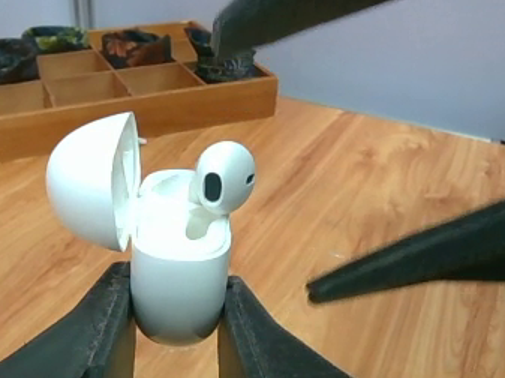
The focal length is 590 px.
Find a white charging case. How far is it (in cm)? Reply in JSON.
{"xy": [99, 195], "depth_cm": 11.0}
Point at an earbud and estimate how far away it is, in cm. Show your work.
Location: (222, 185)
Opposite edges: (212, 213), (236, 143)
Span in the image = √((236 - 212)² + (213 - 143)²) = 74 px
Physical span ≈ 1.6 cm
Distance = focal length · physical span / span in the image = 590 · 1.6 / 74 = 12.8 cm
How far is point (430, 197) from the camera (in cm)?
55.3
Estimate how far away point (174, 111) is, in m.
0.649
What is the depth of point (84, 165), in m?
0.113
